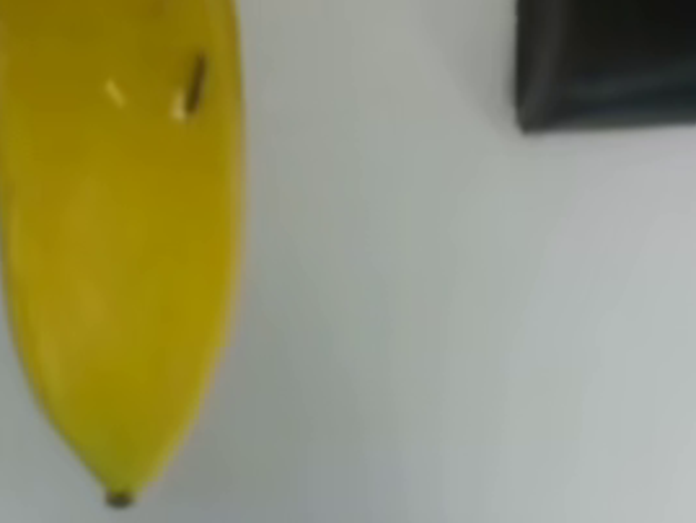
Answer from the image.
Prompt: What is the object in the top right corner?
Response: A black object with a straight bottom edge

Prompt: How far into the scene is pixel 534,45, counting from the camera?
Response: 34.4 cm.

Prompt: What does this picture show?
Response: A yellow banana on the left and part of a black object in the top right corner, both against a plain pale grey surface.

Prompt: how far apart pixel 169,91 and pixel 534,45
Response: 7.8 cm.

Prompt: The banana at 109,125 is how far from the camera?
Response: 34.1 cm.

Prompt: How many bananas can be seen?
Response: There is one banana.

